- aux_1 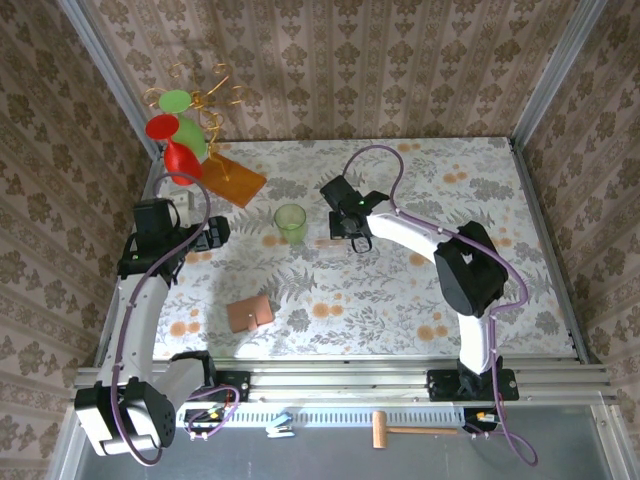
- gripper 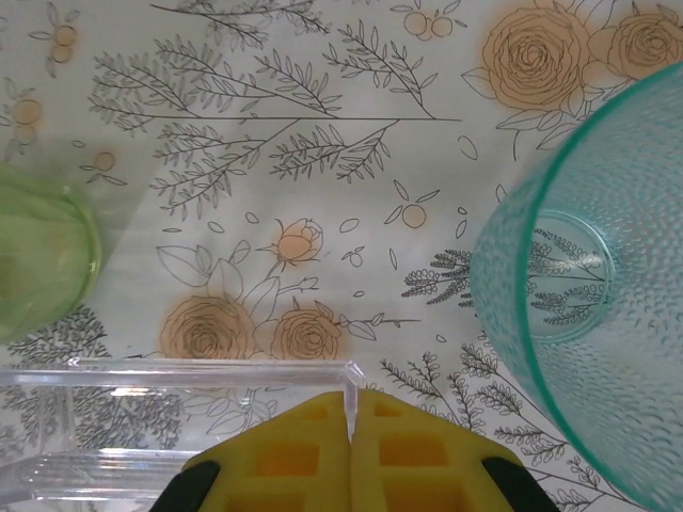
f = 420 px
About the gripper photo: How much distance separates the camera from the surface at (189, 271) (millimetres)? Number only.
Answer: 172
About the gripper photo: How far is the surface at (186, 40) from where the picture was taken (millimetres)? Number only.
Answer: 174
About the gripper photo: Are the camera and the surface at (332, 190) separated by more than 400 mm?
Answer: No
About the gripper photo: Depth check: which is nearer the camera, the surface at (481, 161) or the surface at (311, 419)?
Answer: surface at (311, 419)
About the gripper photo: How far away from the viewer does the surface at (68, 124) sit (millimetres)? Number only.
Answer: 178
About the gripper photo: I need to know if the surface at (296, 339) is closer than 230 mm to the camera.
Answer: Yes
